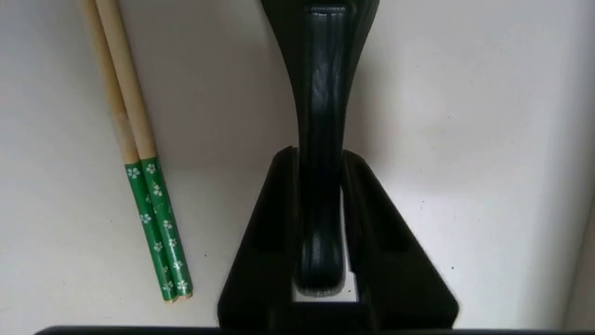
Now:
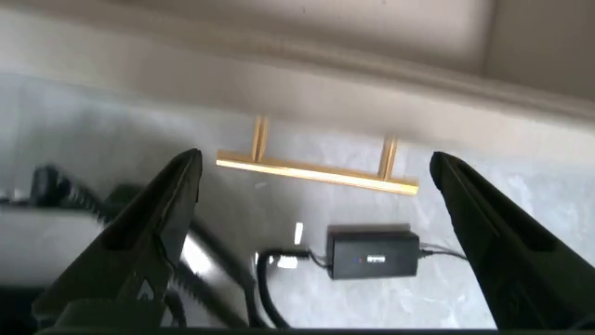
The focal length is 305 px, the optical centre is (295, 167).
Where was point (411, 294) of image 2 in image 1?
out of view
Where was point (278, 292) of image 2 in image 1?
out of view
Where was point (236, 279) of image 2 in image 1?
out of view
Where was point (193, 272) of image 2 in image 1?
out of view
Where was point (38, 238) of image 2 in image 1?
out of view
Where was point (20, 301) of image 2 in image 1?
out of view
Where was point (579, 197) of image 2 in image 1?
out of view
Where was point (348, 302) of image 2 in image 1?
out of view
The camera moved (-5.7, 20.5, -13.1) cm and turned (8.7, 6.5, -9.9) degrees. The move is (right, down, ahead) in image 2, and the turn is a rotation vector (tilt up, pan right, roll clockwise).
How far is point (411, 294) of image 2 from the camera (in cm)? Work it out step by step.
In image 1: out of view, so can't triangulate
Estimated depth ≈ 74.6 cm
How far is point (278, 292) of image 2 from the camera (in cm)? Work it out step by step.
In image 1: out of view, so can't triangulate
Estimated depth ≈ 69.9 cm
